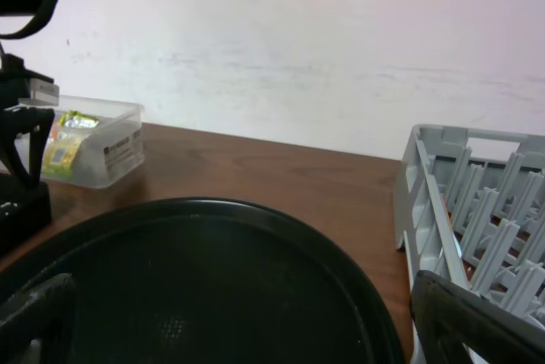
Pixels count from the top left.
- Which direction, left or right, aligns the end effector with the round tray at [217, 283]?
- Left.
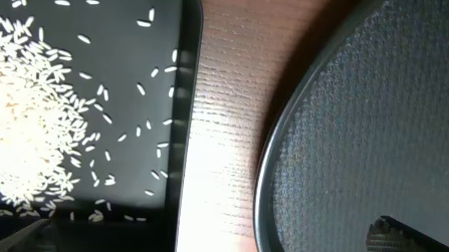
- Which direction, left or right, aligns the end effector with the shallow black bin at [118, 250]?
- Left.
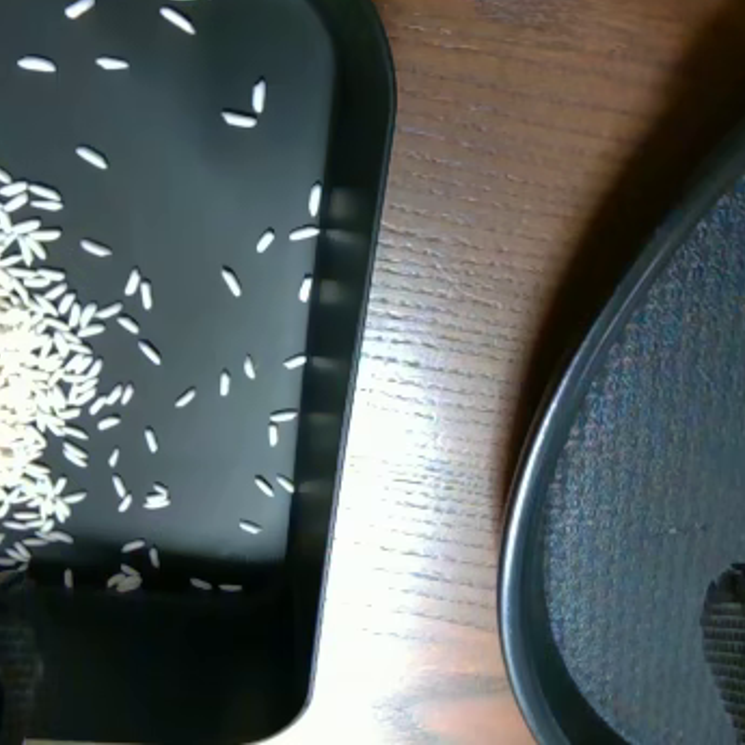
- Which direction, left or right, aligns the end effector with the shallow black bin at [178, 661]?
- Left.
